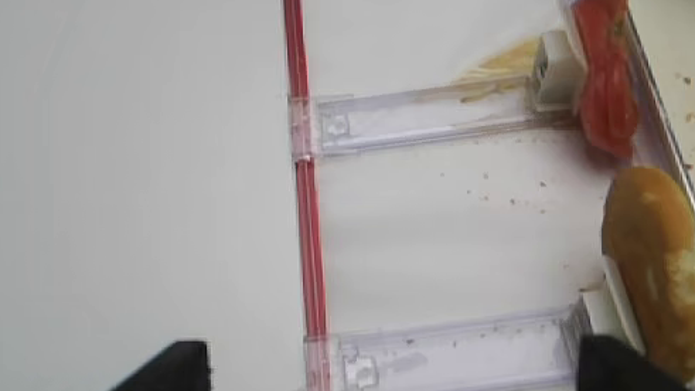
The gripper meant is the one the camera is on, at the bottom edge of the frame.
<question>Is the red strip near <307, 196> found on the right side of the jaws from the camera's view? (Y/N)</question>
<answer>N.</answer>
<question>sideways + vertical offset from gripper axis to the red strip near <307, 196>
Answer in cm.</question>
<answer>Left: 4.1 centimeters; down: 4.8 centimeters.</answer>
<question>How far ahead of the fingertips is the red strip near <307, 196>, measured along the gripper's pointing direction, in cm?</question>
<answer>Approximately 24.3 centimeters.</answer>
